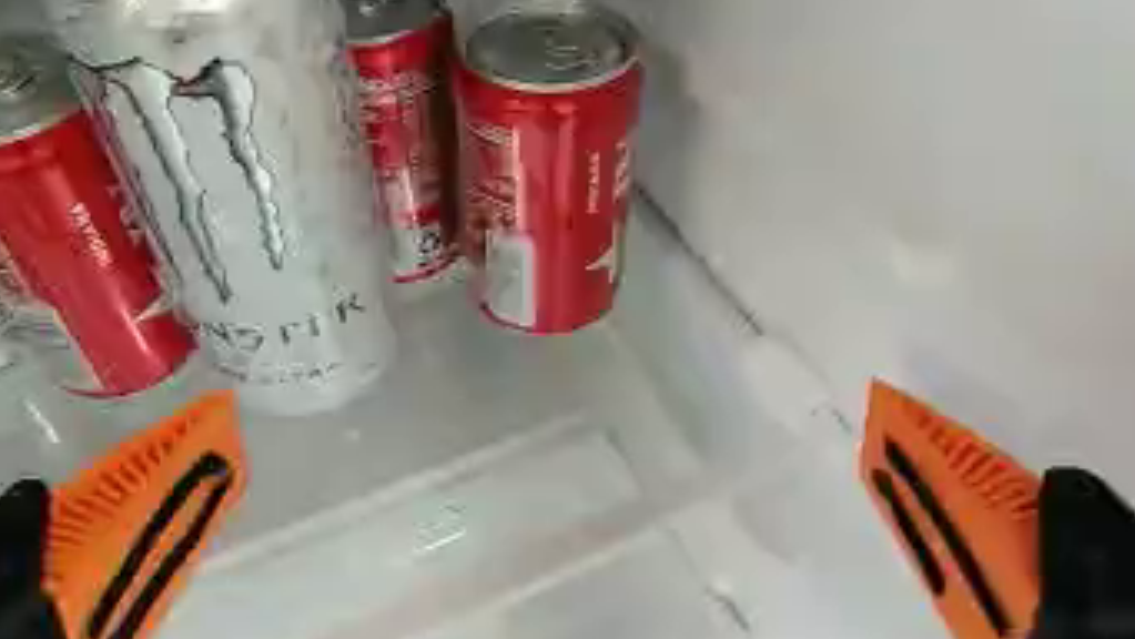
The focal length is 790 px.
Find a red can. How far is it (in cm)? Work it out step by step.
Location: (554, 71)
Edges: (464, 164), (630, 164)
Size in the image = 630 − 464 = 166 px
Physical size ≈ 5.1 cm
Depth = focal length × physical size / size in the image = 790 × 5.1 / 166 = 24.3 cm
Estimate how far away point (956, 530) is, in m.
0.140
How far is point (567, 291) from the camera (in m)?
0.266
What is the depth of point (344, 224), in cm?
22.2
